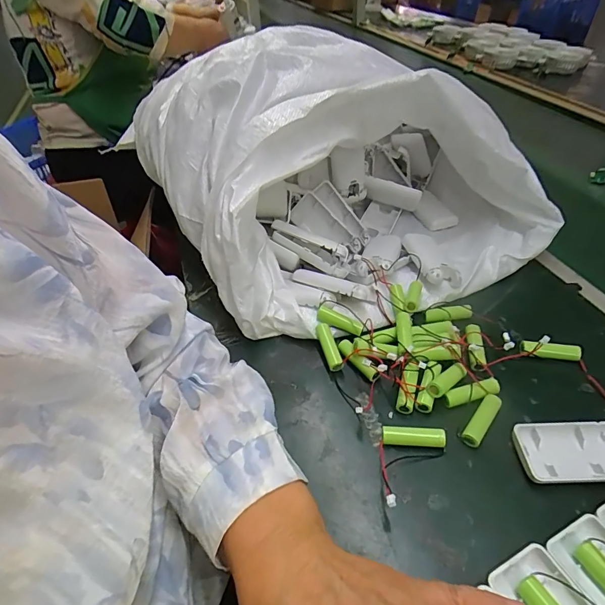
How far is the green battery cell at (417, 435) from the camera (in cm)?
33.0
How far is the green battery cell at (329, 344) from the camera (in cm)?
39.6
